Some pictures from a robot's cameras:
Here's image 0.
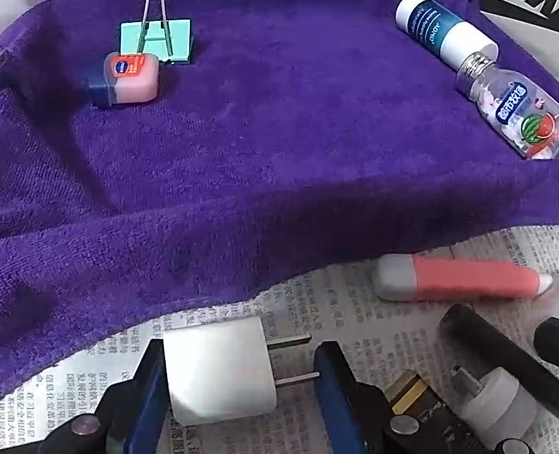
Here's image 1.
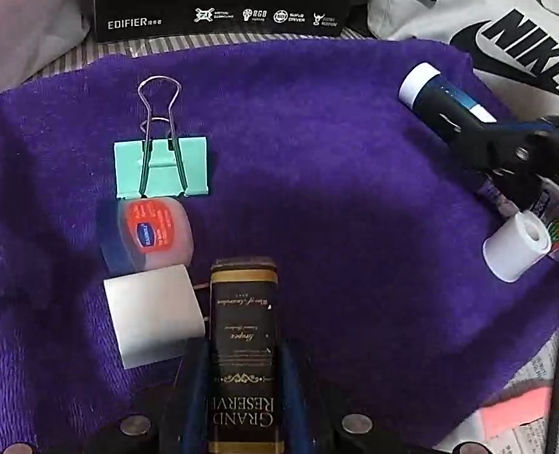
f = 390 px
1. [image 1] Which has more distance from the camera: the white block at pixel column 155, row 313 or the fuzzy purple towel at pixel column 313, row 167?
fuzzy purple towel
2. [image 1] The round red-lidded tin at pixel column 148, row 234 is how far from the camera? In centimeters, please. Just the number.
13.5
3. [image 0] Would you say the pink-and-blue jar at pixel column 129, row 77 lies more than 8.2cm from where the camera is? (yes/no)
yes
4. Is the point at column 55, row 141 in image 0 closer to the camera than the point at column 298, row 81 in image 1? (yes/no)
yes
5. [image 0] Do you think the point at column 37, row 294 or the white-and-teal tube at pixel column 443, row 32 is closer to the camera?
point at column 37, row 294
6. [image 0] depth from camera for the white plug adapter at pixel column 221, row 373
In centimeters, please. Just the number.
9.6
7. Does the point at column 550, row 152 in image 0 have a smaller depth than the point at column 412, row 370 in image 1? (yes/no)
no
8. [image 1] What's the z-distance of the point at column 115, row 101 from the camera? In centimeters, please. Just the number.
17.5
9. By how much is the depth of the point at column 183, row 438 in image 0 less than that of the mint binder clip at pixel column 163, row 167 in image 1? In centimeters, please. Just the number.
5.7
